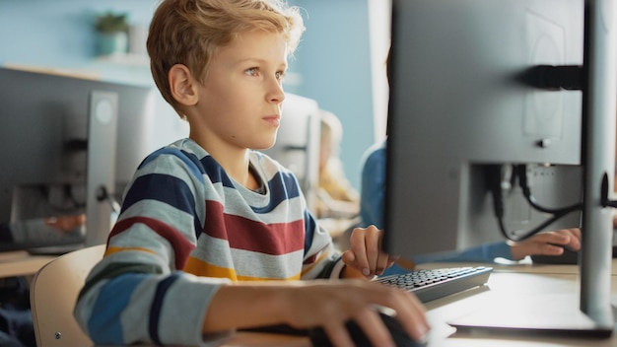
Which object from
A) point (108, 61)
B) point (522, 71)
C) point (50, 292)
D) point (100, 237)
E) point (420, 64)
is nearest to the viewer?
point (420, 64)

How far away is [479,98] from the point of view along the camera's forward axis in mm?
747

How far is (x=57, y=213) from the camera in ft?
6.43

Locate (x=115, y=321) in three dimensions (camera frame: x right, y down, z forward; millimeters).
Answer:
(-180, 139, 678)

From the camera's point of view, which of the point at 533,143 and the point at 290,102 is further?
the point at 290,102

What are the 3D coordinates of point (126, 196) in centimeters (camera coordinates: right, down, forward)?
(-22, 3, 88)

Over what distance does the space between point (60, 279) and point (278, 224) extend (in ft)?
1.11

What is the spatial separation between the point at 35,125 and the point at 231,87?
89 cm

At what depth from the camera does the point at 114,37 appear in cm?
450

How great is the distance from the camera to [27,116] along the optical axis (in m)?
1.78

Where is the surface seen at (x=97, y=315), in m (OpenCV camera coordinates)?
(-0.20, 0.13, 0.69)

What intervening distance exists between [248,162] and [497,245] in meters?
0.53

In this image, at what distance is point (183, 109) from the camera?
117 centimetres

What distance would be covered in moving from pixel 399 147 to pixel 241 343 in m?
0.26

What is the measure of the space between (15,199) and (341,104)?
13.5 ft

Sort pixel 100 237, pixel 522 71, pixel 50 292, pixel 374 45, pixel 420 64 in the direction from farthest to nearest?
pixel 374 45, pixel 100 237, pixel 50 292, pixel 522 71, pixel 420 64

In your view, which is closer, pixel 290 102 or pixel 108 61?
pixel 290 102

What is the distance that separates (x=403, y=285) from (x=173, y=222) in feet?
1.04

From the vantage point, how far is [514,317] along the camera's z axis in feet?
2.91

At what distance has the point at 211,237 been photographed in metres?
1.00

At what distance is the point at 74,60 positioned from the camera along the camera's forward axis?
174 inches

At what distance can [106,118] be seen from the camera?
1.95 metres

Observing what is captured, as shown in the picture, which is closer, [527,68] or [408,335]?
[408,335]
